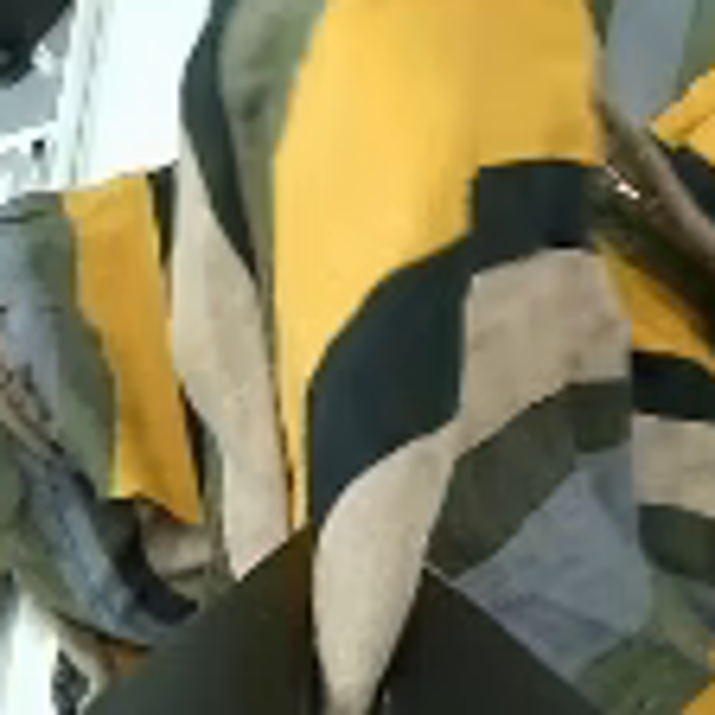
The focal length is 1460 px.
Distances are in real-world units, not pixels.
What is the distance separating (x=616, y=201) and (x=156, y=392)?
0.519ft

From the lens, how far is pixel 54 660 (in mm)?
404

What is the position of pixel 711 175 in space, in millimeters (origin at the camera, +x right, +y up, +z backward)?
(86, 44, -359)

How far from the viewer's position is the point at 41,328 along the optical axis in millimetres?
411

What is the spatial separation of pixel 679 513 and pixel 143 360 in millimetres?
183

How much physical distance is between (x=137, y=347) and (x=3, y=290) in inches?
1.66

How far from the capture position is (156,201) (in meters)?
0.478

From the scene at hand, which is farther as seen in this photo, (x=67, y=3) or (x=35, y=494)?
(x=67, y=3)

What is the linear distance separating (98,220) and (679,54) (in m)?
0.188

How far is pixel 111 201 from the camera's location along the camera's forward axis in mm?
478

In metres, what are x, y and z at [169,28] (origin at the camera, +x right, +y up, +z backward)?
(-0.072, 0.126, -0.565)

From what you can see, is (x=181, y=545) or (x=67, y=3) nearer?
(x=181, y=545)

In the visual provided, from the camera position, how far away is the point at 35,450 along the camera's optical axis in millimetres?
420

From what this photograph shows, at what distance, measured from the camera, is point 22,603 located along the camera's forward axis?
424 mm

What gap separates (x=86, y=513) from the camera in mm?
404

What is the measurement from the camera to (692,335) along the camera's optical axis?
31.6 centimetres

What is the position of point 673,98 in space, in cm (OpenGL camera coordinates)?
(8.3, 6.8, -38.6)

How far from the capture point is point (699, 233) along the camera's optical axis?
313 millimetres

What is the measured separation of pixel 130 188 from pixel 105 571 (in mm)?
147

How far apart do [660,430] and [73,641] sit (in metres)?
0.174
